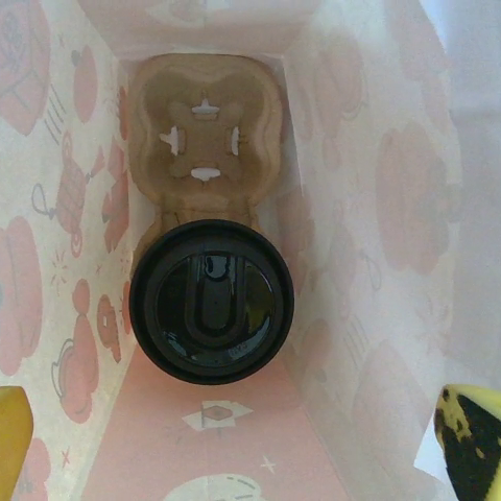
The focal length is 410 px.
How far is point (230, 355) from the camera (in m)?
0.212
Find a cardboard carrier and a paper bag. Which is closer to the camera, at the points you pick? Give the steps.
Cardboard carrier: pixel (201, 136), depth ≈ 32.2 cm
Paper bag: pixel (32, 209), depth ≈ 16.0 cm
Comparison: 16.0 < 32.2
Closer: paper bag
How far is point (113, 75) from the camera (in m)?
0.254
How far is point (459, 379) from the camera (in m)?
0.123
